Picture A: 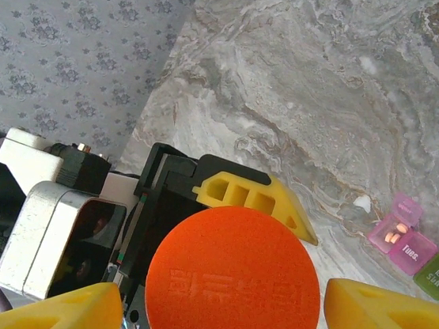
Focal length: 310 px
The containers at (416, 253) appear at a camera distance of 12.1 inches.
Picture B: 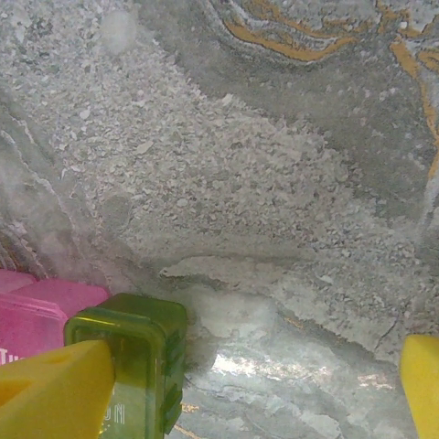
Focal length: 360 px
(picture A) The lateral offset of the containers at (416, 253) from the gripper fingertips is 7.7 inches right.
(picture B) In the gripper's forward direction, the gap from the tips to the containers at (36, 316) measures 0.4 inches.
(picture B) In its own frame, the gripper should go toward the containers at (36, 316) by 2.5 inches left and 0.1 inches up.
